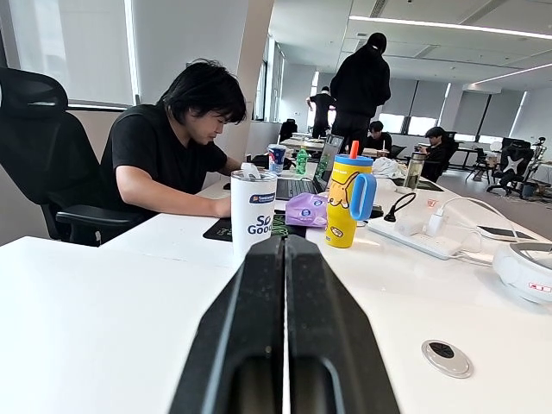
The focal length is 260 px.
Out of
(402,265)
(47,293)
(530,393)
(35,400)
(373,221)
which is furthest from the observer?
(373,221)

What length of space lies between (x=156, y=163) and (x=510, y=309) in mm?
934

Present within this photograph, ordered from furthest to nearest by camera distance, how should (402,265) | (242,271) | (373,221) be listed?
(373,221)
(402,265)
(242,271)

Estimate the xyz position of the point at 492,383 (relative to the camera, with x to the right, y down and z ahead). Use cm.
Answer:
(24.5, 18.3, 30.2)

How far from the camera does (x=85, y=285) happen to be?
15.51 inches

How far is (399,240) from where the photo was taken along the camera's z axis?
0.67 metres

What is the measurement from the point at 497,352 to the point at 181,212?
0.70m

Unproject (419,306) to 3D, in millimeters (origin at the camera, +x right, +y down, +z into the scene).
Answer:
(226, 132, 429)

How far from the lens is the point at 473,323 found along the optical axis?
400 mm

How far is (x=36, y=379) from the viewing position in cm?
25.0

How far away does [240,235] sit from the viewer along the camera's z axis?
0.49m

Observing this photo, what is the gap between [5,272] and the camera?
1.298 ft

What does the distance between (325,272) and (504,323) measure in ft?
1.64

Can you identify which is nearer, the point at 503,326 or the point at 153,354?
the point at 153,354

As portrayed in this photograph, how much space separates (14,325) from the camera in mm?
307

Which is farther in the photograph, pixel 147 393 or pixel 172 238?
pixel 172 238

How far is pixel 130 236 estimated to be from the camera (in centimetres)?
56.2

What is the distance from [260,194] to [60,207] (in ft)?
3.06

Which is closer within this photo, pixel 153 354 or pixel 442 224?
pixel 153 354

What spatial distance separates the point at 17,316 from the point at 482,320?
65.2 centimetres

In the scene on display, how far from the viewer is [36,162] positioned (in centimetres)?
91.8

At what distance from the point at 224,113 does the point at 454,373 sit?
2.900 ft

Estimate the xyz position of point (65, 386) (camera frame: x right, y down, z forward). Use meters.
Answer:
(-0.209, 0.155, 0.250)
